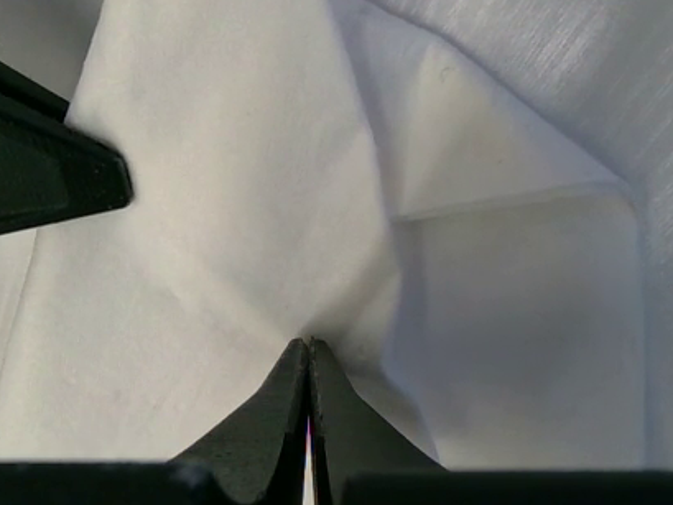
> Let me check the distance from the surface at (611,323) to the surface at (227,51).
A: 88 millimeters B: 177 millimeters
A
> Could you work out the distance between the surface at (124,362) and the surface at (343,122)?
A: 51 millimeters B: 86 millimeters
B
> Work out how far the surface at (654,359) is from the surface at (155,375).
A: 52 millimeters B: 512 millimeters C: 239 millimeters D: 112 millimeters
D
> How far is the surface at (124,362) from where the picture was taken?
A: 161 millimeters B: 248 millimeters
A
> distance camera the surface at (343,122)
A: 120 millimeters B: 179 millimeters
A
